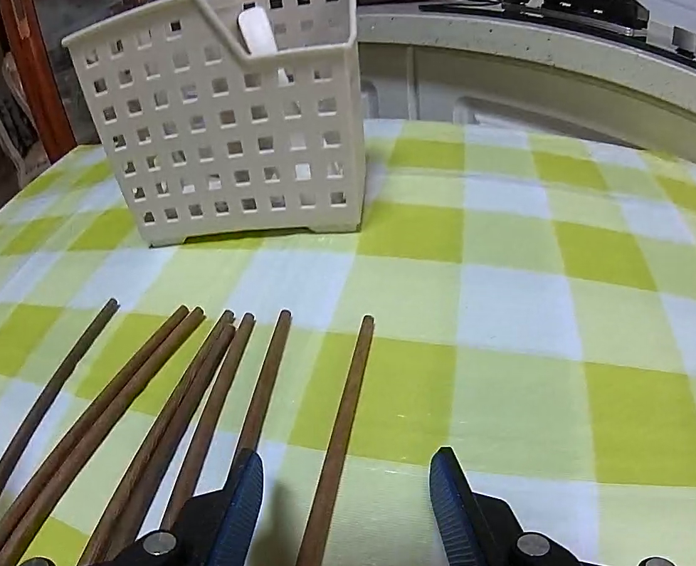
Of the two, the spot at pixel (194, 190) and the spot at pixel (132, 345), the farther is the spot at pixel (194, 190).
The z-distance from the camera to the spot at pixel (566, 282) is 8.2in.
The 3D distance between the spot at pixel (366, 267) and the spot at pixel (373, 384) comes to 2.9in.
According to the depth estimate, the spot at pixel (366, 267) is 8.9in from the camera.
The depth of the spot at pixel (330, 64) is 7.4in.
